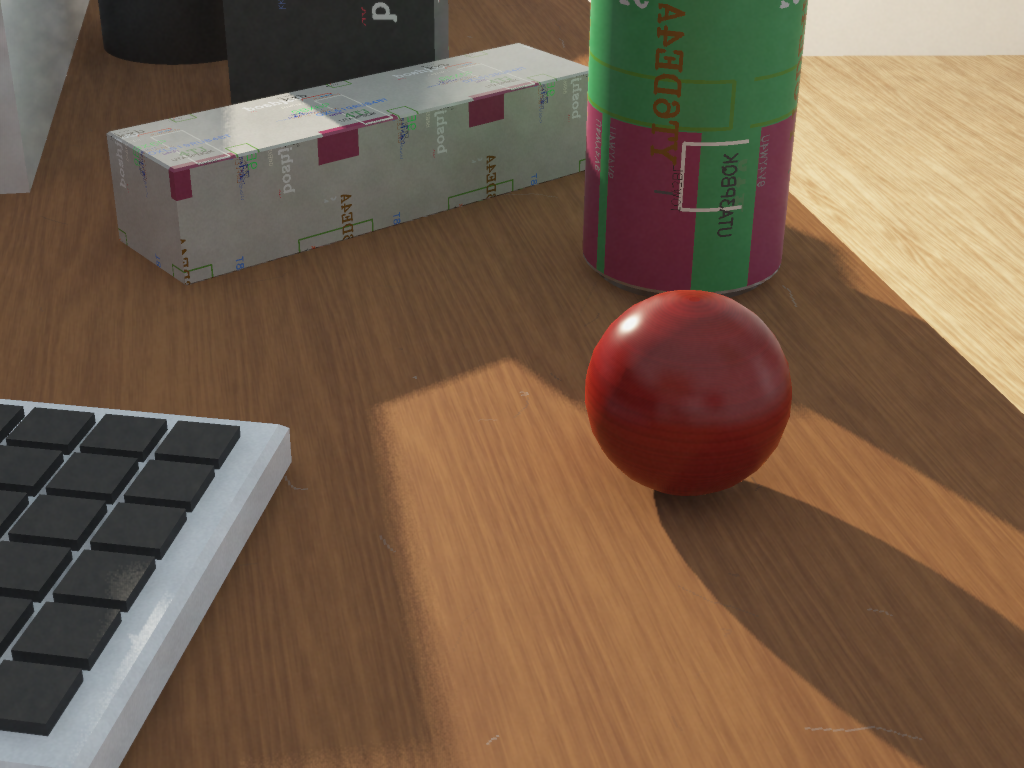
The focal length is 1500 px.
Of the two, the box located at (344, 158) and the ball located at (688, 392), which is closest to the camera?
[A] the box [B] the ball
[B] the ball

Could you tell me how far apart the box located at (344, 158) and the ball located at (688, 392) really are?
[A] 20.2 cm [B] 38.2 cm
[A] 20.2 cm

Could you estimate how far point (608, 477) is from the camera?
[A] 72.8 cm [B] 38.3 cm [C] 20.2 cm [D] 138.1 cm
[B] 38.3 cm

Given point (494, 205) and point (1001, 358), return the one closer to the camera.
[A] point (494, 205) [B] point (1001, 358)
[A] point (494, 205)

